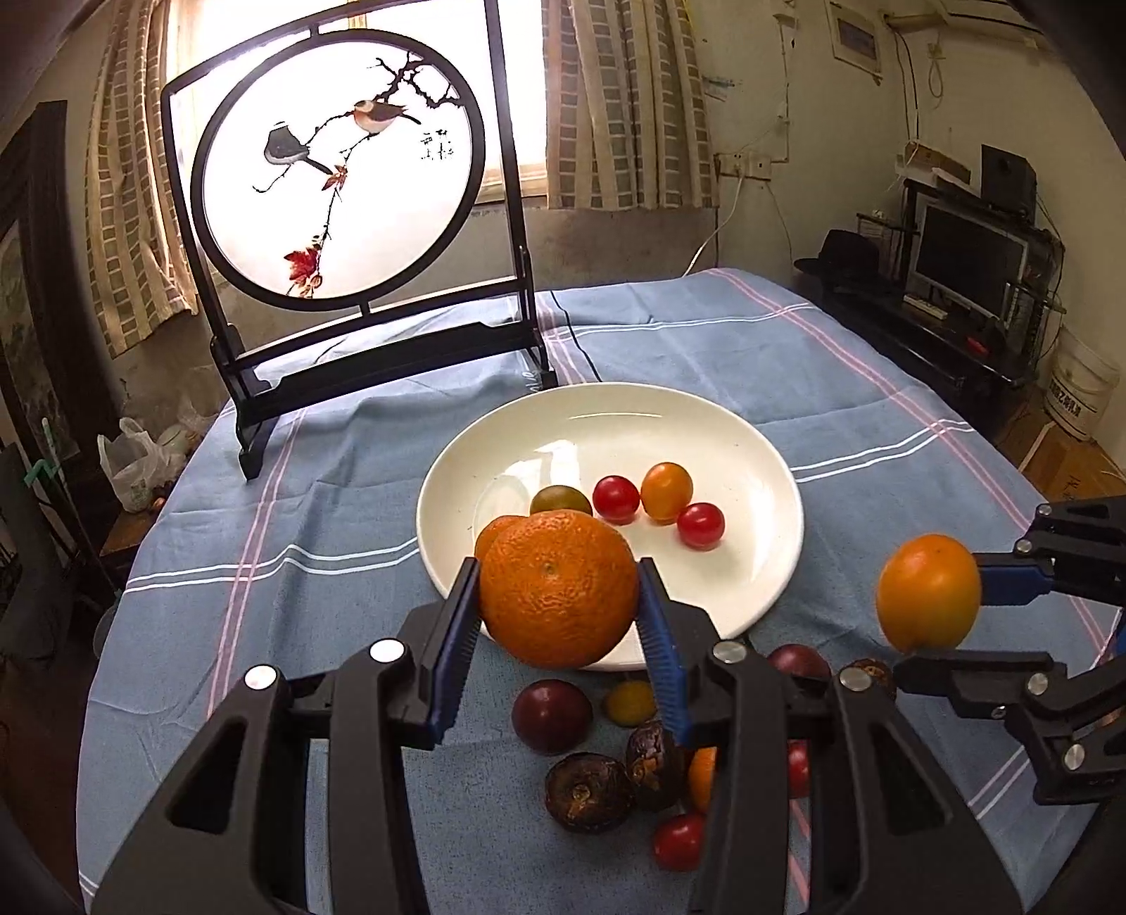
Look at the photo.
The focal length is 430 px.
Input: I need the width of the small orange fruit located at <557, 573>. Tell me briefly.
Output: I'd estimate 4.0 cm.
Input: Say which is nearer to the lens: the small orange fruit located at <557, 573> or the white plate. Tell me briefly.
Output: The small orange fruit is nearer the lens.
